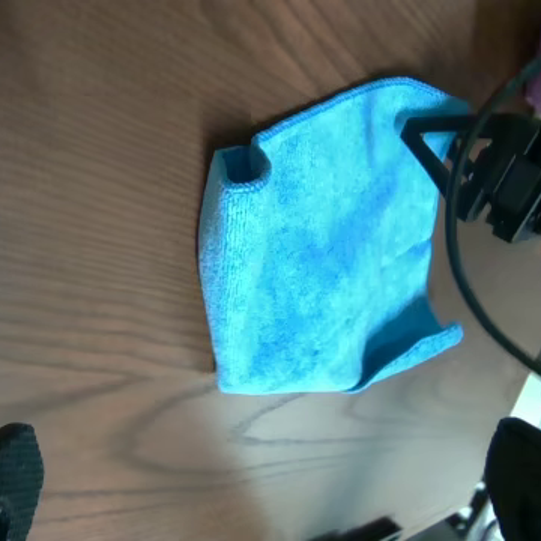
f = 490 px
The distance from the fingertips to the blue cloth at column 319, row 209 is two hundred forty-one millimetres.
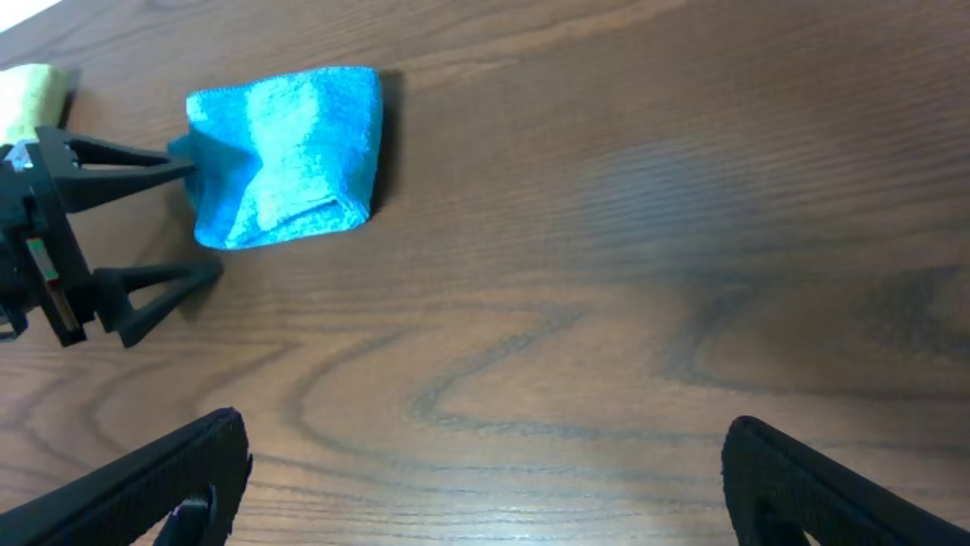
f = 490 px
The distance from the fingertips to the blue cloth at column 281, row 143 is three hundred two millimetres.
